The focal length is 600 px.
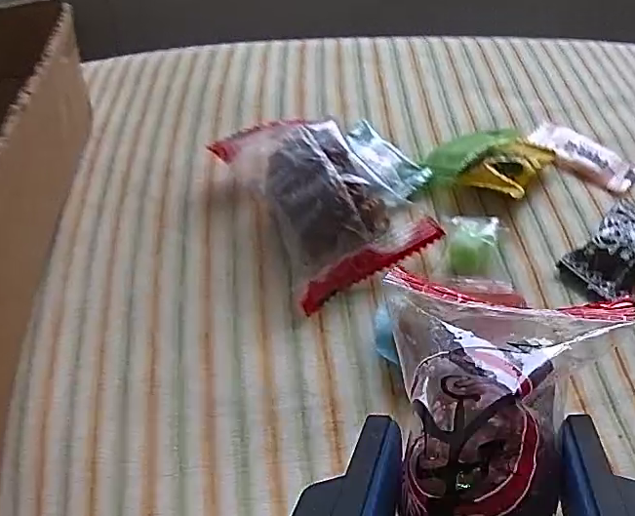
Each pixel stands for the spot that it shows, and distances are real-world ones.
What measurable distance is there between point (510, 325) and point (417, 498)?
40mm

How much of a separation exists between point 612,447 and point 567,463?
2.99 inches

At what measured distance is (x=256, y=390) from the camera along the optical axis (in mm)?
176

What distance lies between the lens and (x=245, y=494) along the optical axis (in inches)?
6.09

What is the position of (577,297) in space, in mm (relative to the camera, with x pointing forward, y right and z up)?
(193, 89, -14)

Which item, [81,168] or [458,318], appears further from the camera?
[81,168]

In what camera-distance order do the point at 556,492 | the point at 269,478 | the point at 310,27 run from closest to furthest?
the point at 556,492, the point at 269,478, the point at 310,27

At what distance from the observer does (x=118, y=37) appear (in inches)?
27.10

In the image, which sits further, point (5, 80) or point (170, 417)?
point (5, 80)

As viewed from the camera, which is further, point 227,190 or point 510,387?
point 227,190

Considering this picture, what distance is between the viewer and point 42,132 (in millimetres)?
196

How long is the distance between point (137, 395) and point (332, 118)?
146 mm

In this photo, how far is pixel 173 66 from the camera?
0.295 meters

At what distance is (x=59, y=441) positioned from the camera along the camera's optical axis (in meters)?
0.167

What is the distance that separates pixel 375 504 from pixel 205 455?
0.085m

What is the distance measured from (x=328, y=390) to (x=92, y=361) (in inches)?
3.10

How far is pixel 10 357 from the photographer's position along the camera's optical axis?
174 millimetres

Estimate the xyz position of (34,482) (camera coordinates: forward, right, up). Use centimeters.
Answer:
(15.8, -8.9, -6.4)

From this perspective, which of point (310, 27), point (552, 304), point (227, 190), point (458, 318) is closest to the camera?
point (458, 318)

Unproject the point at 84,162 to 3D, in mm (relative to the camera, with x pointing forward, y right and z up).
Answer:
(252, -106, 42)

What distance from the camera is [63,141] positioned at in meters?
0.224

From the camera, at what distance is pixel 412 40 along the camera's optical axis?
0.307 meters

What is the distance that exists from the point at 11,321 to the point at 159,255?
0.061m
